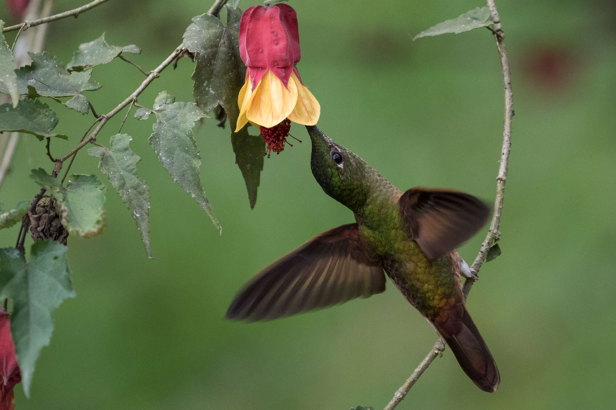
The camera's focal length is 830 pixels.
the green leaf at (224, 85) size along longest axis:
3 inches
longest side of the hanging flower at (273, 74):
2 inches
